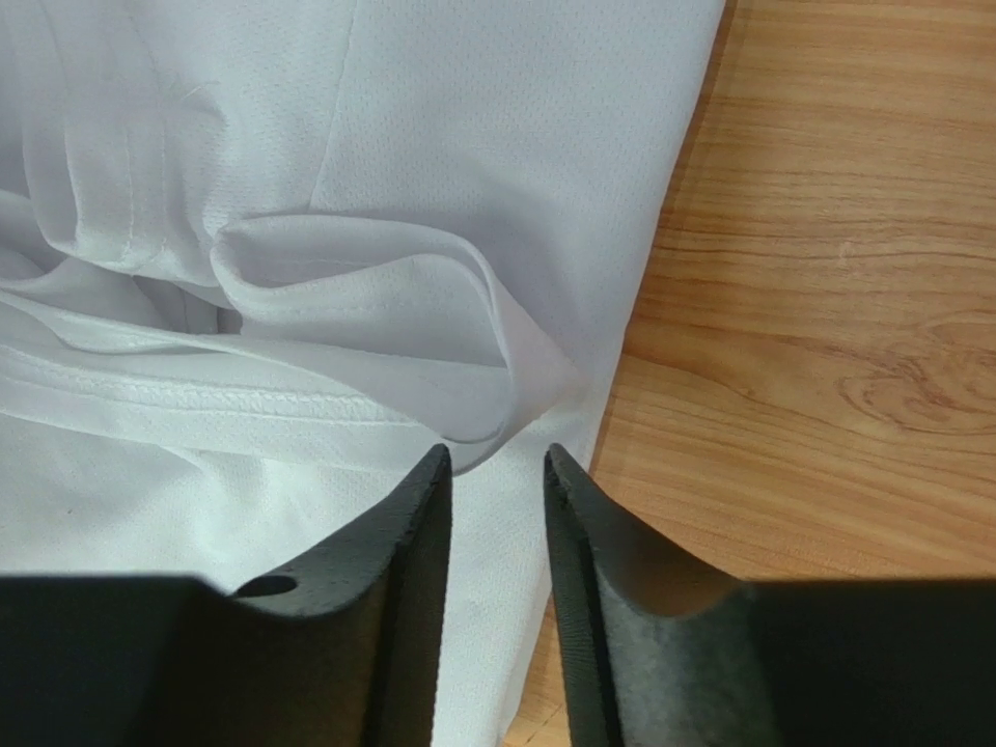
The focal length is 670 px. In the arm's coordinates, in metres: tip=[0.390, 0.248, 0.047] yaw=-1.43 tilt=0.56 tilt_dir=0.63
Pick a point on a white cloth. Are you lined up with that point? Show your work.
White cloth: at (251, 242)
Spot straight below the gripper: (502, 445)
Offset right in the image ≈ -0.060 m
Offset up in the image ≈ 0.042 m
Image right, in the arm's axes = (cos(yaw), sin(yaw)) = (cos(-1.43), sin(-1.43)) = (0.140, -0.990)
Image up, in the arm's axes = (-sin(yaw), cos(yaw)) = (0.990, 0.140)
Move = offset right * image right + offset up * image up = -0.060 * (0.140, -0.990) + 0.042 * (0.990, 0.140) = (0.033, 0.065) m
Goal = tip + move = (0.390, 0.248) + (0.033, 0.065) = (0.423, 0.313) m
Length of the move = sqrt(0.033^2 + 0.065^2) = 0.073 m
Lined up (within 0.02 m)? 0.073 >= 0.02, so no
